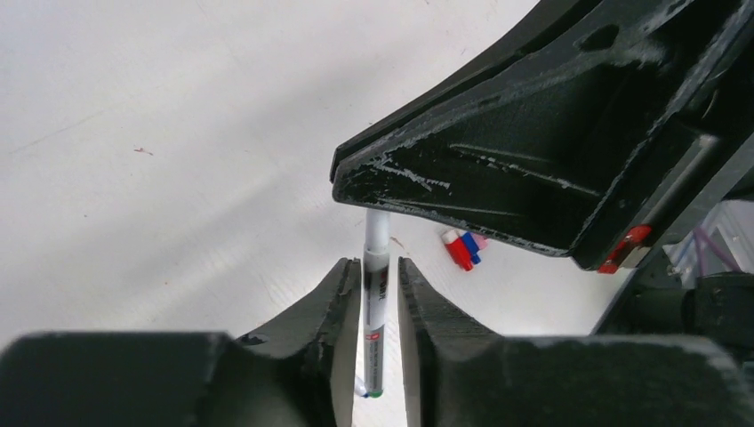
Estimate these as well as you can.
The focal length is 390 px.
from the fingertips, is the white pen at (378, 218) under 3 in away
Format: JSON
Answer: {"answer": true}
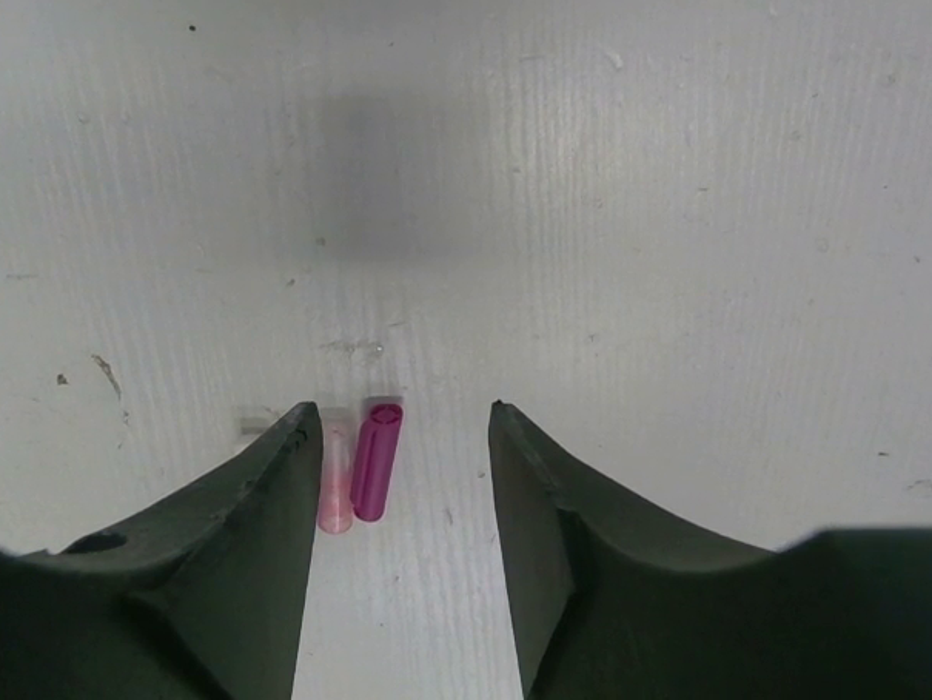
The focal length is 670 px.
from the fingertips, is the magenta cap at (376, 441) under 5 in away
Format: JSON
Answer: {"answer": true}
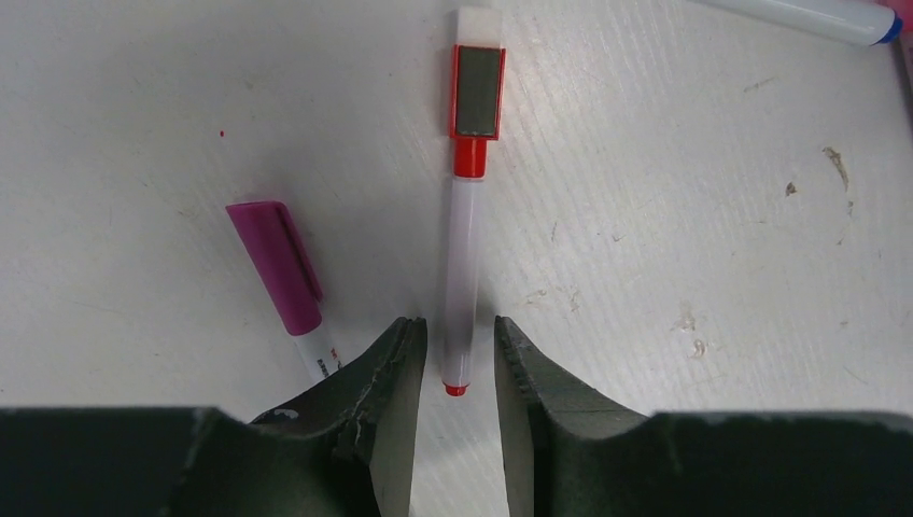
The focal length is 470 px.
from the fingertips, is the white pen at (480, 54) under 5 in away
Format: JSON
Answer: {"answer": true}
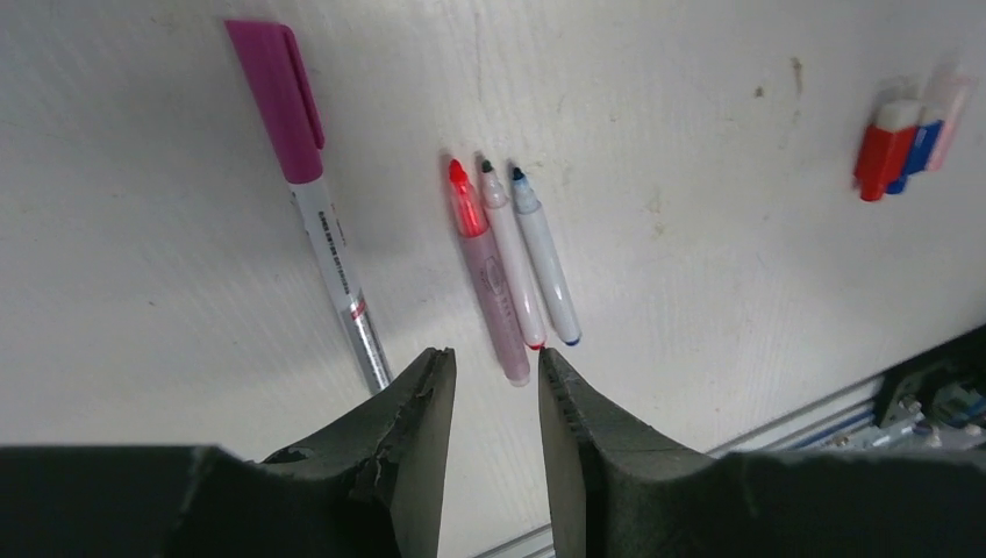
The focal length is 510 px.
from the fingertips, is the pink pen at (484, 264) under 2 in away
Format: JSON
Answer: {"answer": true}
